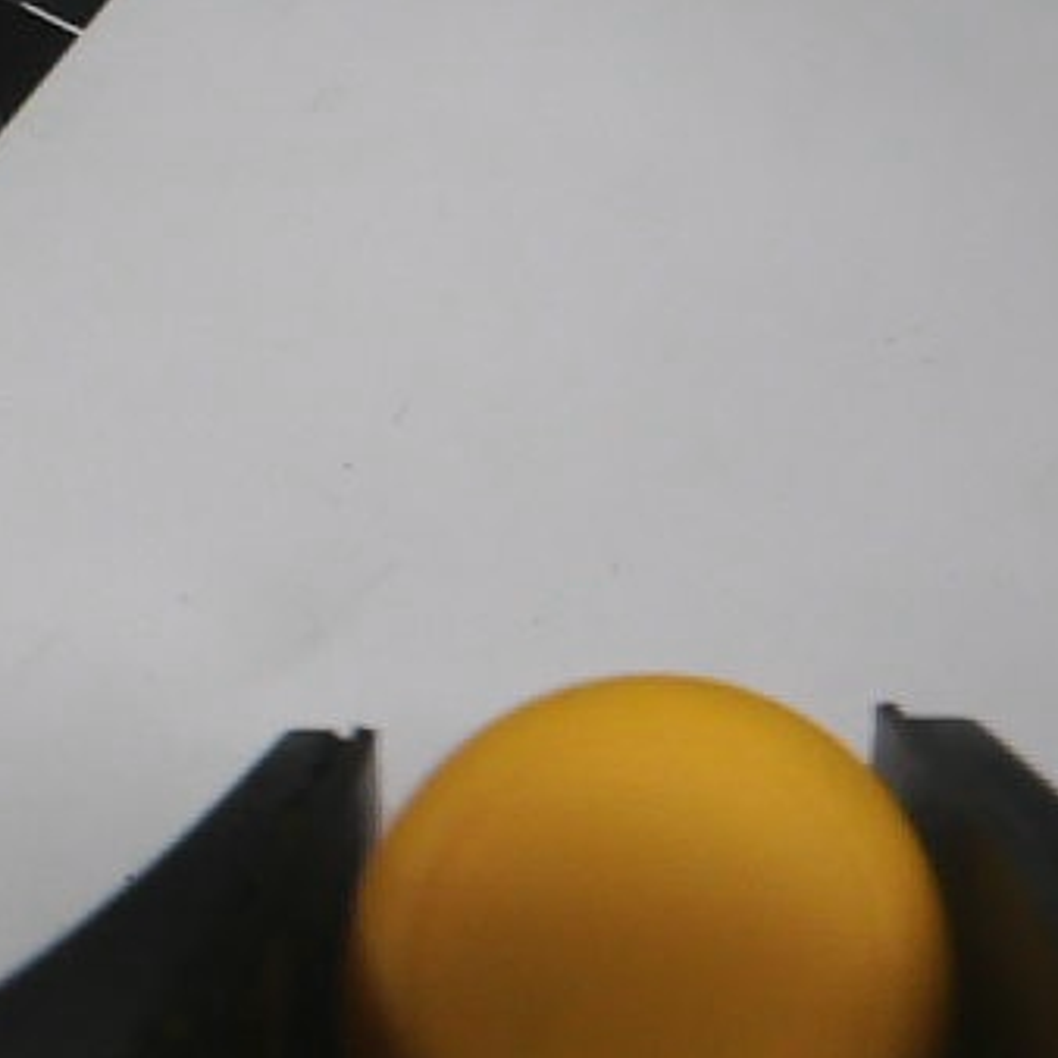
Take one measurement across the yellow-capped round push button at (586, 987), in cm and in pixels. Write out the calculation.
True span ~ 3.8 cm
Edge pixels: (350, 1045), (937, 903)
Span in the image = sqrt((937 - 350)**2 + (1045 - 903)**2) = 604 px
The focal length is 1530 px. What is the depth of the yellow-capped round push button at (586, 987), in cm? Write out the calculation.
Distance from the camera = focal length * true span / span in the image = 1530 * 3.8 / 604 = 9.6 cm
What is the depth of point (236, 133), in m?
0.21
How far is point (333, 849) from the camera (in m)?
0.10
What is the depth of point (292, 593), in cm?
18.2
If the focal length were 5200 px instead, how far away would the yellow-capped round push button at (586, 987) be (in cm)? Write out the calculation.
Distance from the camera = focal length * true span / span in the image = 5200 * 3.8 / 604 = 32.7 cm
